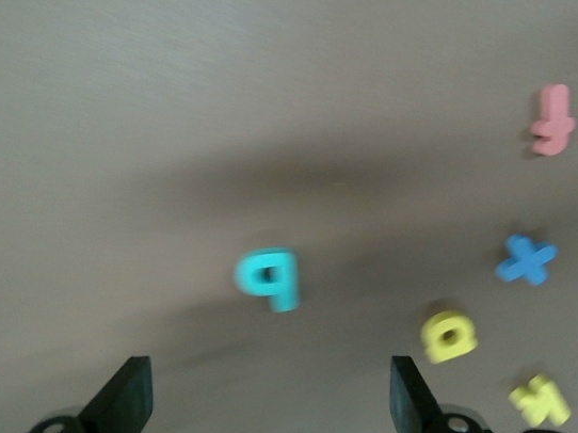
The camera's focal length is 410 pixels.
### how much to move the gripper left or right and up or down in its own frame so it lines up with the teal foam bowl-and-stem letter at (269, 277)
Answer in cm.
0.4 left, then 2.5 up

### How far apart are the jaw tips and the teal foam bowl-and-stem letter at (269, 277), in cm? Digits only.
5.0

